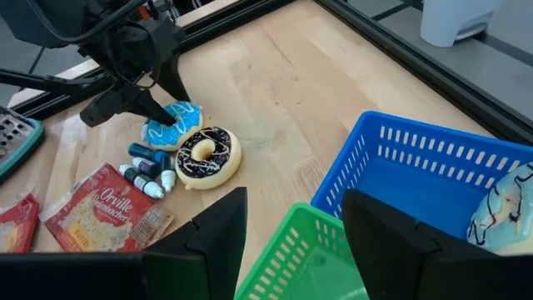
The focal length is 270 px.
how much do i slide the jaws over and up or down so they're lined up on the white-iced doughnut seen at (504,217)
=> 5.5 inches right; 1.7 inches down
Can you confirm the blue basket seen at (400,167) lies to the right of the end effector? Write 1 for yes and 0 for no.
=> 1
How far away does the white-iced doughnut seen at (504,217) sit from the point where this was shot?
=> 6.6 inches
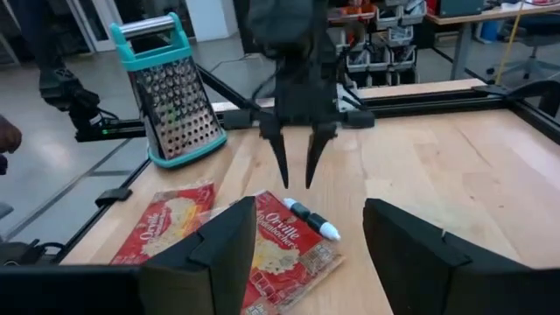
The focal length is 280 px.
how much do i slide the jaws over and up or down so they're lined up on the marker seen at (311,218)
=> 1.1 inches right; 5.6 inches down
How far away does the marker seen at (311,218) sit from the point where this was shot?
=> 14.3 inches
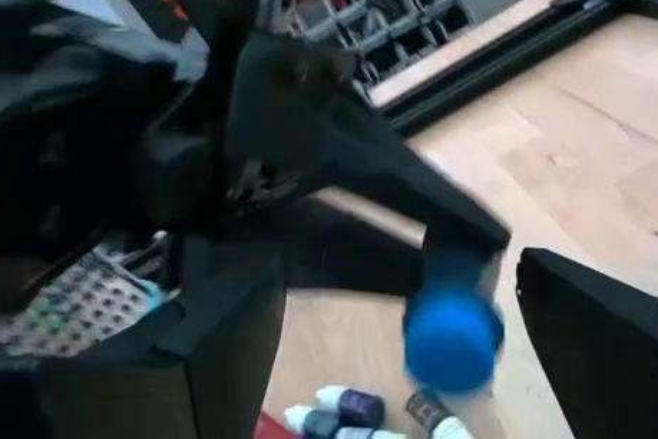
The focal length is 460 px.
How far away does the bright blue cap seen at (452,336) sit from the point where this was shot?
=> 3.2 inches
